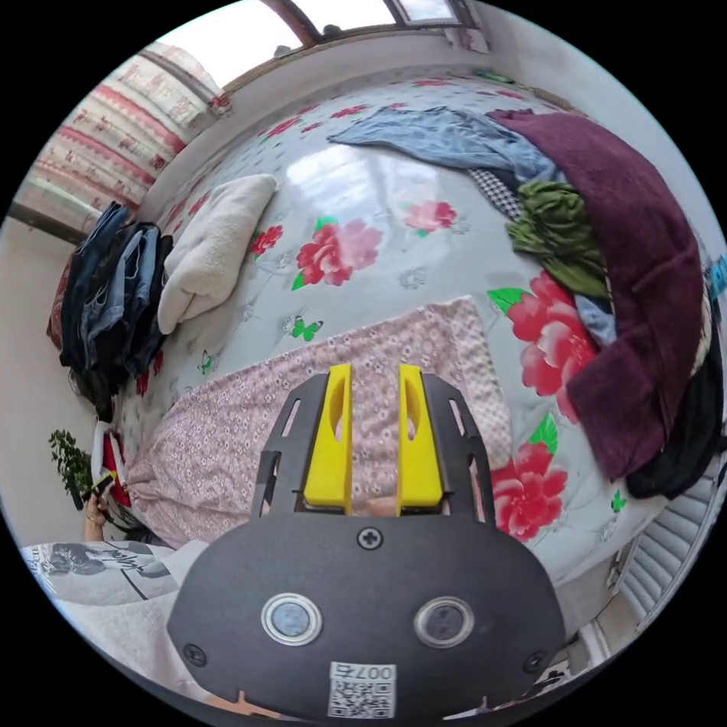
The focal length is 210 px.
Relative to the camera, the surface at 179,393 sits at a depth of 41.5 centimetres.
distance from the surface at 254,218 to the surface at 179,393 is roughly 45.4 centimetres
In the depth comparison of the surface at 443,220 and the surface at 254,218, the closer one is the surface at 443,220.
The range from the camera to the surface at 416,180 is 32.4 centimetres.
